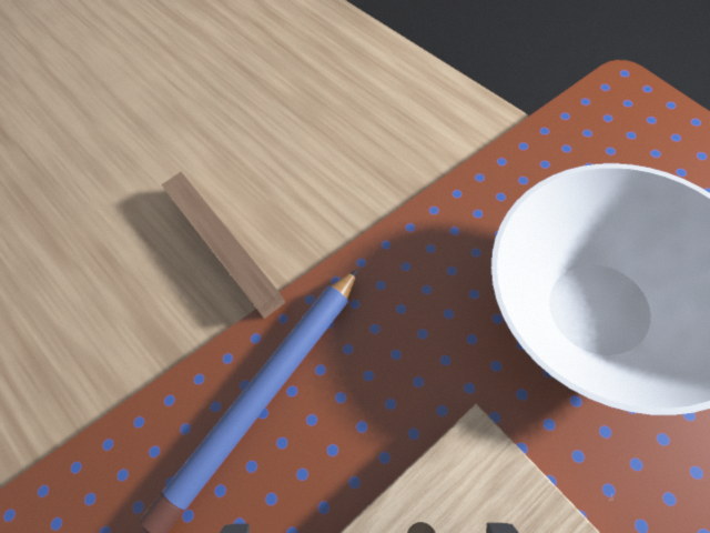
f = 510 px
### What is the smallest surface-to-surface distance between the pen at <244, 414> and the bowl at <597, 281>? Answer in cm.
5.7 centimeters.

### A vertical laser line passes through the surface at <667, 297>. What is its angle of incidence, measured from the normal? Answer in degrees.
49°.

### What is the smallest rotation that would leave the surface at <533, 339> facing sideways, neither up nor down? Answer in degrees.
36°.

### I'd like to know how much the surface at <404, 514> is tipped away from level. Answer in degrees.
0°.

